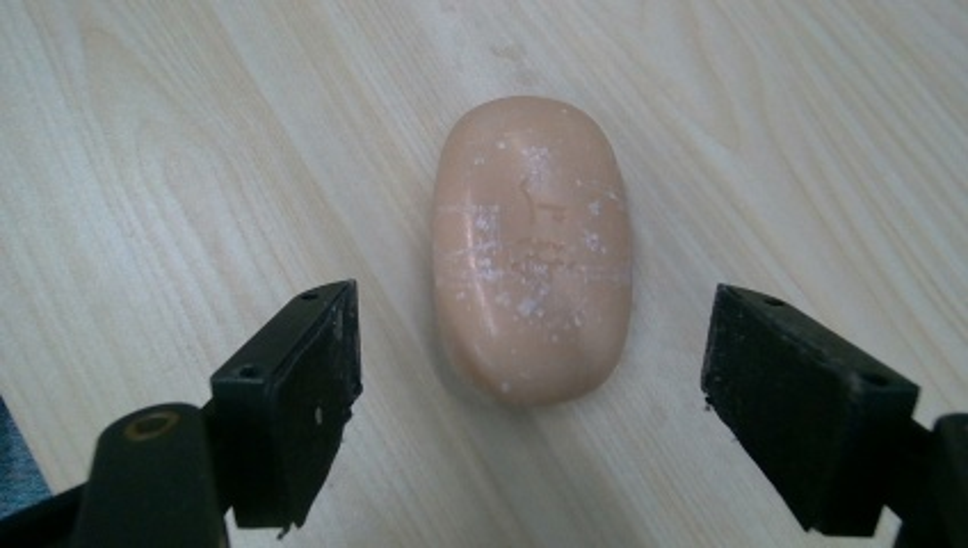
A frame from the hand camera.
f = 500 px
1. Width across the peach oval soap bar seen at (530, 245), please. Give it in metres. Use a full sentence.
Width-wise, the peach oval soap bar seen at (530, 245) comes in at 0.057 metres.
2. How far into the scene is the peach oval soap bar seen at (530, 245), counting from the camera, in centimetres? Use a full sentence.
From the viewpoint of this photo, the peach oval soap bar seen at (530, 245) is 13.5 centimetres away.
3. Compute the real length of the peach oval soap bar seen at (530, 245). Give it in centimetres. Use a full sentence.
The longest side of the peach oval soap bar seen at (530, 245) is approximately 9.1 centimetres.
